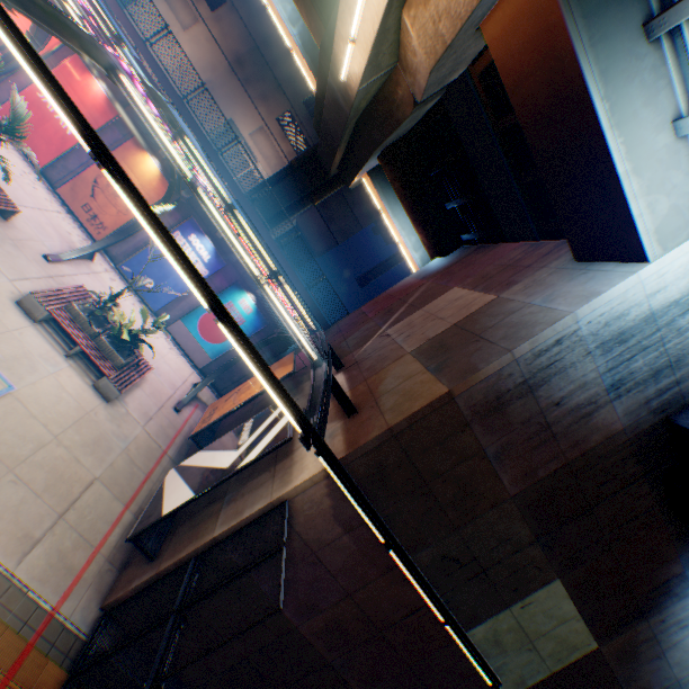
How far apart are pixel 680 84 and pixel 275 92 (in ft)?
118

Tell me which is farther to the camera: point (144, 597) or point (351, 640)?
point (351, 640)

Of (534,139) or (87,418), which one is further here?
(87,418)

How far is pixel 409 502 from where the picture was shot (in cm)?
815

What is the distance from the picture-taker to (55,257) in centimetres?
1346

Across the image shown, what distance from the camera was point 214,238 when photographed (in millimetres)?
17468

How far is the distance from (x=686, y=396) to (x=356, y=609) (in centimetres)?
923

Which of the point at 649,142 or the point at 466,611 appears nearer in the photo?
the point at 649,142

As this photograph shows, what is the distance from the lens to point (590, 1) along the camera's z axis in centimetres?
618

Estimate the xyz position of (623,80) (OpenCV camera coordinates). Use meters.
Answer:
(5.02, -4.76, 6.55)

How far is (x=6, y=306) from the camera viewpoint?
10302mm

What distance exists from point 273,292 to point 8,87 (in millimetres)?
17236

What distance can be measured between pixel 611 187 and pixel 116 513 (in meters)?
14.0

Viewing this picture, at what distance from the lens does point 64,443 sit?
9456 millimetres

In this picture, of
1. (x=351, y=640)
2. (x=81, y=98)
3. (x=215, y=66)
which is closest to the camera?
(x=351, y=640)

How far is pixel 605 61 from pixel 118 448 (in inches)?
587

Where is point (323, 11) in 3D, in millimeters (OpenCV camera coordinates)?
(-878, -13912, 15173)

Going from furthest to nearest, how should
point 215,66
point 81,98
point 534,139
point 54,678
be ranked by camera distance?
point 215,66 > point 81,98 > point 534,139 > point 54,678

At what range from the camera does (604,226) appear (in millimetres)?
7964

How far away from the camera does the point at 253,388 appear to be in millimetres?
13305

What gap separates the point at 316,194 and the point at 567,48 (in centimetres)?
2151

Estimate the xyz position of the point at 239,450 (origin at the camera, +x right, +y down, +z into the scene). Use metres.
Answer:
(-2.59, 2.62, 8.81)

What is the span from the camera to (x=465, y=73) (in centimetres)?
1322
